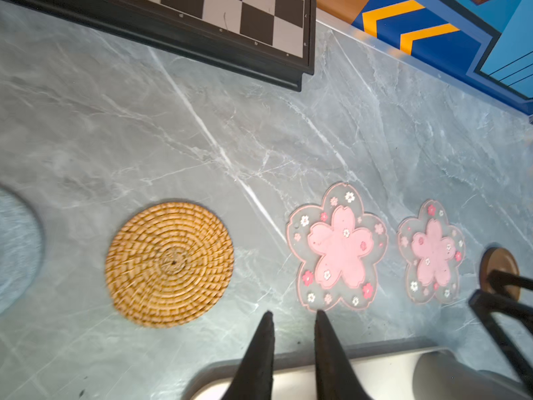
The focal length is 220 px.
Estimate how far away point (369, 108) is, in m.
0.34
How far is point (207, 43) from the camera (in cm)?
22.9
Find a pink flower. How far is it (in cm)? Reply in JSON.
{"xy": [432, 247], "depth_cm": 35.9}
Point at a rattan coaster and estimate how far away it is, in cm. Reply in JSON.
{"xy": [170, 256], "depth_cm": 21.2}
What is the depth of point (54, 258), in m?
0.18
